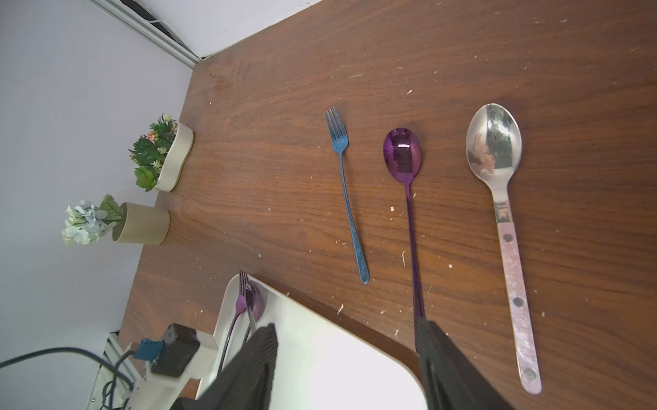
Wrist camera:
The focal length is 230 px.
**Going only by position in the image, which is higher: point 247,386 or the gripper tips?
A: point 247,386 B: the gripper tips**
B

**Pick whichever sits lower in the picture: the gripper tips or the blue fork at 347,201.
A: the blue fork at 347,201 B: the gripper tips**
B

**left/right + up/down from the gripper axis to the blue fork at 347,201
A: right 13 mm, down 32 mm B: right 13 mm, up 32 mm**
A

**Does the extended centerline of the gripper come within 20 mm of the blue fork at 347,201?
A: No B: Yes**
A

